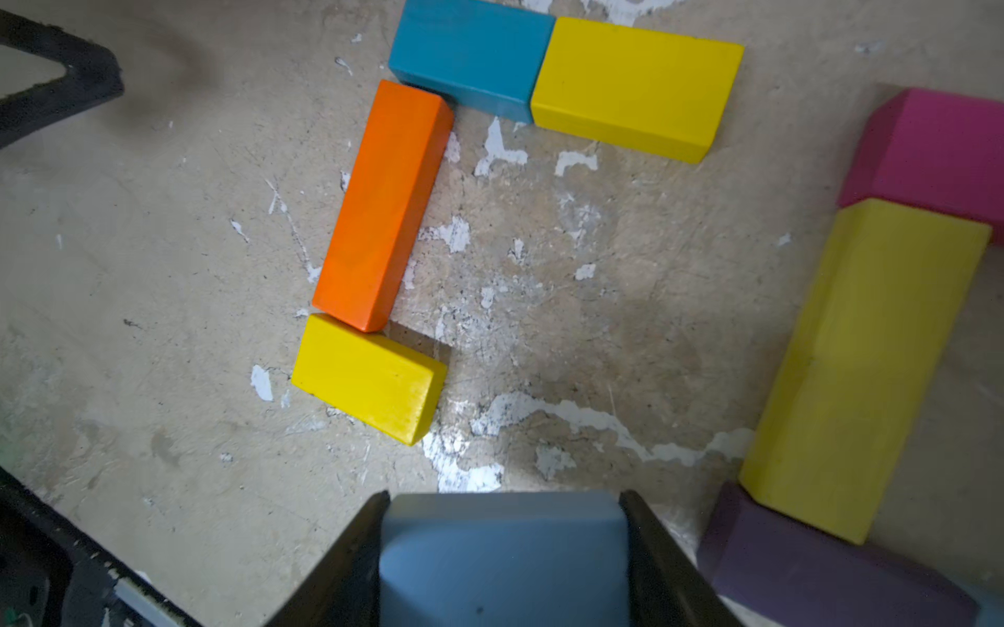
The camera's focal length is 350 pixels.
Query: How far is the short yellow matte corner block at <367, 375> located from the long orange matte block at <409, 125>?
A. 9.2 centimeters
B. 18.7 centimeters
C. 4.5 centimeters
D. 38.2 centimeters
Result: A. 9.2 centimeters
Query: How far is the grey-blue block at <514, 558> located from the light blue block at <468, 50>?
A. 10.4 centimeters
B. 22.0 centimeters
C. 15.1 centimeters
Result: C. 15.1 centimeters
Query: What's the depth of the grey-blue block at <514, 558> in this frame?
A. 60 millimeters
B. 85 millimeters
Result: B. 85 millimeters
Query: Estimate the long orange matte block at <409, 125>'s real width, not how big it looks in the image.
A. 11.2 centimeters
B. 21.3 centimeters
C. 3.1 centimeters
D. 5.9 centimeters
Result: C. 3.1 centimeters
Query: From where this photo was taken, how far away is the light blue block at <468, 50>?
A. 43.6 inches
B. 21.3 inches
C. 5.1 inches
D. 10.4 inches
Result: C. 5.1 inches
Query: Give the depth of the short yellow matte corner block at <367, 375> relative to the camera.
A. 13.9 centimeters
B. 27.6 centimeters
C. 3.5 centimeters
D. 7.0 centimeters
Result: A. 13.9 centimeters
